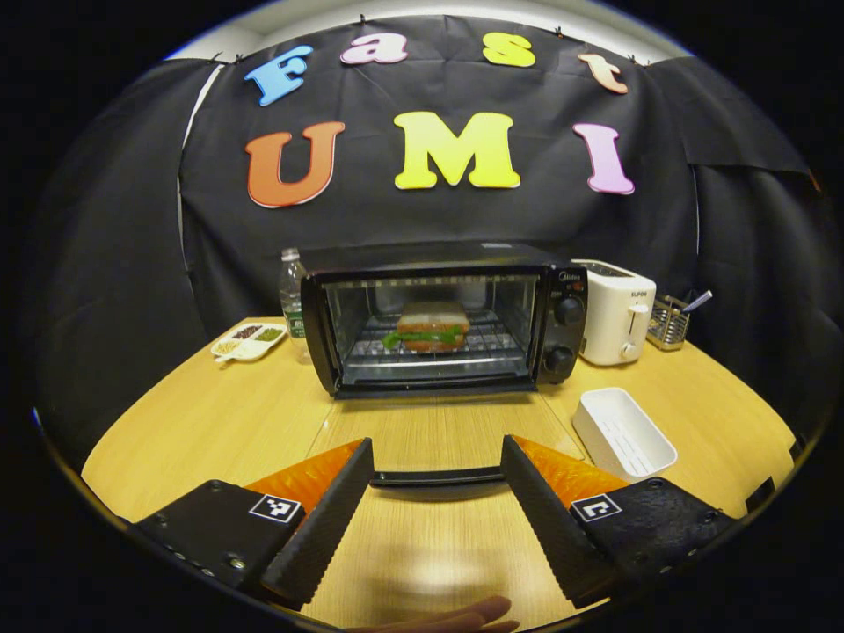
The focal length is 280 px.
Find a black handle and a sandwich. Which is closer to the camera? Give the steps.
Black handle: pixel (437, 477), depth: about 21.0 cm
Sandwich: pixel (431, 325), depth: about 37.7 cm
Depths: 21.0 < 37.7
Closer: black handle
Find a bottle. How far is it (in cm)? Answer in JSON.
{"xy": [291, 294], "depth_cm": 41.0}
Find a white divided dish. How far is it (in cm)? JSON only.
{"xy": [249, 341], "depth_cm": 47.8}
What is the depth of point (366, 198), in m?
0.64
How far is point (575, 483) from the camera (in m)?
0.09
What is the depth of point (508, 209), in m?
0.68
